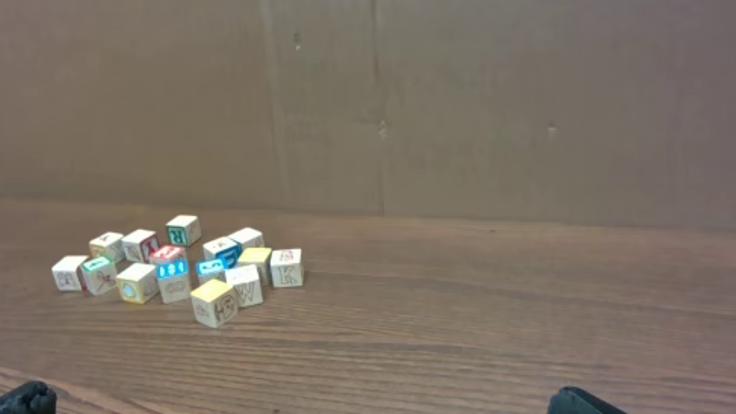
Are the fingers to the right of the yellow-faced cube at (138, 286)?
Yes.
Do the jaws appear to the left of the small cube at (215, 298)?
No.
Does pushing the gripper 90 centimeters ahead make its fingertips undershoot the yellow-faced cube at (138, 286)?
No.
